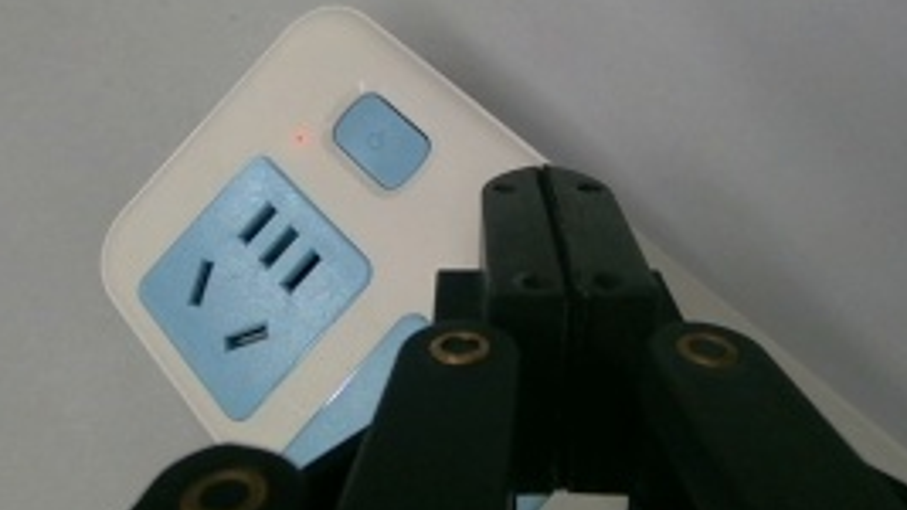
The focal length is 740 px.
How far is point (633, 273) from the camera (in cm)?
7.7
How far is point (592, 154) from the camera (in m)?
0.145
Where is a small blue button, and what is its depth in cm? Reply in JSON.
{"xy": [378, 137], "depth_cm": 12.7}
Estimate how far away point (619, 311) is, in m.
0.073
